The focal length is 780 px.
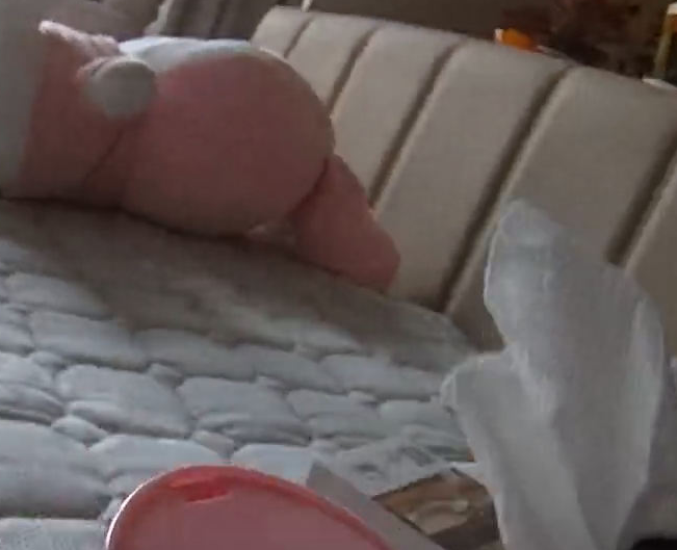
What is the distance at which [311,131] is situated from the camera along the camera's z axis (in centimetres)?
74.9

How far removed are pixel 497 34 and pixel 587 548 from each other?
40.93 inches

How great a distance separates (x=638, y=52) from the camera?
48.81 inches

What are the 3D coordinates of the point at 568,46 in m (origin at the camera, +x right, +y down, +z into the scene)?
(0.378, -0.386, 1.213)

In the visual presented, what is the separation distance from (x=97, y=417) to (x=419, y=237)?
619 mm

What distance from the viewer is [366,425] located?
469mm

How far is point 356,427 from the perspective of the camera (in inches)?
18.05

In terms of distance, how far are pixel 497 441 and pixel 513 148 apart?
27.54 inches

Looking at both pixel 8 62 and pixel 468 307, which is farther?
pixel 468 307

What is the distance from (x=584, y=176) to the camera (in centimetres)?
76.4

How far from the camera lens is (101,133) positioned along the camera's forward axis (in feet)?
2.098

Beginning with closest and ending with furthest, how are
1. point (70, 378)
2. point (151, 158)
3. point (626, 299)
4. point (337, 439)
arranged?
point (626, 299) → point (70, 378) → point (337, 439) → point (151, 158)

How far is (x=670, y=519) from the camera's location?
0.171 meters

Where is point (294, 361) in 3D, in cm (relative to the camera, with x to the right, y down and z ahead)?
(-3.0, 5.9, 53.0)

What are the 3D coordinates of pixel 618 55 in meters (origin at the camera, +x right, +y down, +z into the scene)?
(0.470, -0.382, 1.225)

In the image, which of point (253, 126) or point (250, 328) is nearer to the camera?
point (250, 328)

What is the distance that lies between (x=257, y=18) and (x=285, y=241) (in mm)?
1358

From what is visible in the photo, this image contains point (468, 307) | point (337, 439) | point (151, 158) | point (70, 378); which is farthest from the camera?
point (468, 307)

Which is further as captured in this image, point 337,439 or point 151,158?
point 151,158

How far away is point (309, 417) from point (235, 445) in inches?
2.88

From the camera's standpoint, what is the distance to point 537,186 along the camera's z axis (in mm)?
806

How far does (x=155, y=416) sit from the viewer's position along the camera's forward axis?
0.375m

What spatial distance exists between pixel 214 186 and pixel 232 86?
0.311ft
